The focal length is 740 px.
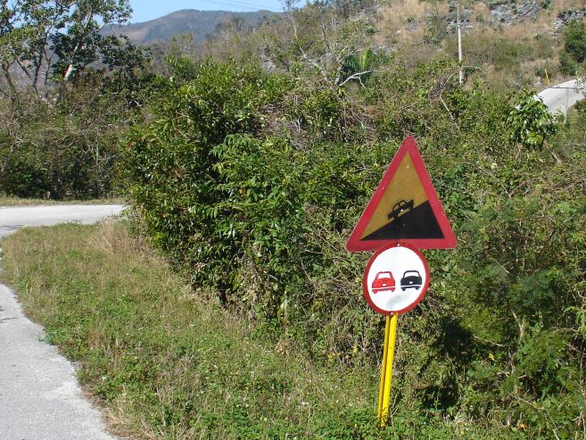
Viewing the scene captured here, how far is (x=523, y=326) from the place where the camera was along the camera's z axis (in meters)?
5.46

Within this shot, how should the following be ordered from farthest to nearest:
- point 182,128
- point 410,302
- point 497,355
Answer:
point 182,128 → point 497,355 → point 410,302

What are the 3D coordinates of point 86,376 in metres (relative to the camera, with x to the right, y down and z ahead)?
(-1.80, 1.36, 6.47)

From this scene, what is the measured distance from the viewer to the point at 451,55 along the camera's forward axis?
46620 mm

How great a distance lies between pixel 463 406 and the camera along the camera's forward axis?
5.64 metres

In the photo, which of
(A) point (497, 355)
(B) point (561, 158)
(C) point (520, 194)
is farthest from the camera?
(B) point (561, 158)

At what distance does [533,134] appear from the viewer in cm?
809

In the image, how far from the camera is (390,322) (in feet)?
15.9

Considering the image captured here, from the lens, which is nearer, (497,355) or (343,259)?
(497,355)

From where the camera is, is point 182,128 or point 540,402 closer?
point 540,402

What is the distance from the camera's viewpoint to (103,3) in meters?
38.1

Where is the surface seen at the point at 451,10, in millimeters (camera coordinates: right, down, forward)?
(13626, -17970, 63658)

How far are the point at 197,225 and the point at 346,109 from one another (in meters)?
2.65

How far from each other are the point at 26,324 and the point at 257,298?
2.69m

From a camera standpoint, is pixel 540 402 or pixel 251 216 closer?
pixel 540 402

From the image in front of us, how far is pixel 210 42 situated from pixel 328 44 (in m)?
41.0

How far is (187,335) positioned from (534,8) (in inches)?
2390

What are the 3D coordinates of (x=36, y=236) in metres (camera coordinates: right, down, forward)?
(-5.45, 0.34, 15.91)

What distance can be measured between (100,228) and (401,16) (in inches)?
2118

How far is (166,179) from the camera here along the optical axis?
10.7 m

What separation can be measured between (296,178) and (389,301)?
3127 millimetres

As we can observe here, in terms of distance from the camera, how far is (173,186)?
10.4 metres

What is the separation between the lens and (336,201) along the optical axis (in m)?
7.68
